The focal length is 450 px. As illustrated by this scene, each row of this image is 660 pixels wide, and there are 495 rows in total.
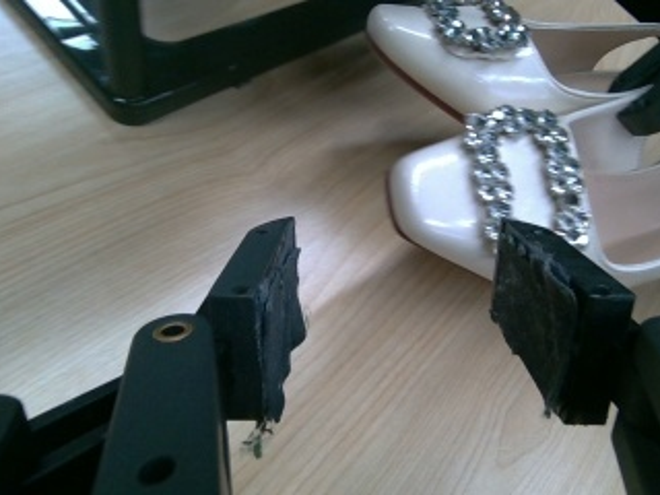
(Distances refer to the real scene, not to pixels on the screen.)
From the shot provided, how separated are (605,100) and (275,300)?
0.604 feet

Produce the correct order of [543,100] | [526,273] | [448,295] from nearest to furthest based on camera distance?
[526,273]
[543,100]
[448,295]

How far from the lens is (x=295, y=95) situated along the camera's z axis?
0.256 meters

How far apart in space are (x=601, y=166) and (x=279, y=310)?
182mm

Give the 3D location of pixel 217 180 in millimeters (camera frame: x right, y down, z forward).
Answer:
(-53, -32, 216)

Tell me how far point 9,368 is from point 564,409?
0.172 m

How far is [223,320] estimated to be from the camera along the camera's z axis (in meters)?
0.076

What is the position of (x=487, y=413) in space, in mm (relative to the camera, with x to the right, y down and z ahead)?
(73, 76, 202)

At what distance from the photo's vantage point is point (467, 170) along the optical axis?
16.9 centimetres

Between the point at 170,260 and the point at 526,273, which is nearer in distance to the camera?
the point at 526,273

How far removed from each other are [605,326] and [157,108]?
0.209 meters

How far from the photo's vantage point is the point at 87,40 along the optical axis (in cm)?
21.5

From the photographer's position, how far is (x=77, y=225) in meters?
0.187

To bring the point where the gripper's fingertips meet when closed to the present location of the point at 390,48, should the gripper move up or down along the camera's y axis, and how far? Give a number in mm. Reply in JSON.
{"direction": "up", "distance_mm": 90}

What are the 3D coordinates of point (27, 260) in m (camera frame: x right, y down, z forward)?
(-0.115, 0.005, 0.175)

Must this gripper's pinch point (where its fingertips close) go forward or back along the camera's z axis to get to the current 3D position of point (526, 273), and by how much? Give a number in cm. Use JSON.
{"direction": "back", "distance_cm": 2.2}

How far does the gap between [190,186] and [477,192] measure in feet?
0.419

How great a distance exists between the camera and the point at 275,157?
232mm

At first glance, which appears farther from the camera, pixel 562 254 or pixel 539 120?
pixel 539 120

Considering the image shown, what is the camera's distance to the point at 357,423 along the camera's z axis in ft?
0.601

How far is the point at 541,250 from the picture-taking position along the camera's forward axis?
0.086 metres

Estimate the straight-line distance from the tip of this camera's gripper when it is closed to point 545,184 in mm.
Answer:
89

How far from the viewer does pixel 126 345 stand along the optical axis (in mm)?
172

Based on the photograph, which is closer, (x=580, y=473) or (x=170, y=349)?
(x=170, y=349)

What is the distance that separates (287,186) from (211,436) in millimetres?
181

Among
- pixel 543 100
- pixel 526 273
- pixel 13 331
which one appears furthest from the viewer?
pixel 543 100

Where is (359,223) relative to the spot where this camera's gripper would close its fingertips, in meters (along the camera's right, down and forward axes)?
(0.000, -0.014, 0.118)
